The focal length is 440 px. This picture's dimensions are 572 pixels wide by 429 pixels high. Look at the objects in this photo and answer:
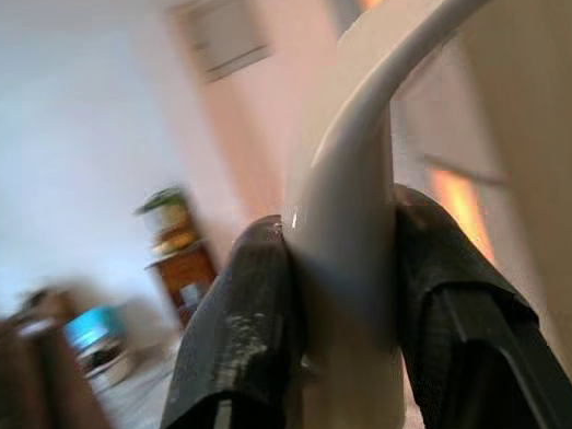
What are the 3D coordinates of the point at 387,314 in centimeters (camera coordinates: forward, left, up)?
(7.8, -1.8, -1.8)

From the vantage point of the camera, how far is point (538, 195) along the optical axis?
0.820 metres

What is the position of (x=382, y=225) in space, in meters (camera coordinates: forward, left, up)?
(0.070, -0.015, -0.002)

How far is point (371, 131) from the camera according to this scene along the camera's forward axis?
0.207 feet

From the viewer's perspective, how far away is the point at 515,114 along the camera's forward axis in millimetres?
810

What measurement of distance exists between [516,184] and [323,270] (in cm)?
87.0

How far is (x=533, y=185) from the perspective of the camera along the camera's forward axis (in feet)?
2.689

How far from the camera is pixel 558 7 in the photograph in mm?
768

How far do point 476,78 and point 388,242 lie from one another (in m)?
0.868

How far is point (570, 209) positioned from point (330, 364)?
2.953ft

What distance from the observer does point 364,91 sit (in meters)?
0.061

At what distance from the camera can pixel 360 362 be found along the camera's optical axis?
82 millimetres

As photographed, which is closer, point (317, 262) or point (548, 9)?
point (317, 262)

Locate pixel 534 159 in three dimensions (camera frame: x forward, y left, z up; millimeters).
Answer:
(813, -466, 104)

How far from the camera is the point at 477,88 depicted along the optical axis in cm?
82.7

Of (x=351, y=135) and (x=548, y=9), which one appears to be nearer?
(x=351, y=135)

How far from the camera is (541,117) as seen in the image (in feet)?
2.626

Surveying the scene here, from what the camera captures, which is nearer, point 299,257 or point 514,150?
point 299,257

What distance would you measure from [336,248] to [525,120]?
87.6 centimetres

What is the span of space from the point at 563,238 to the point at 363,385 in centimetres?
89.8
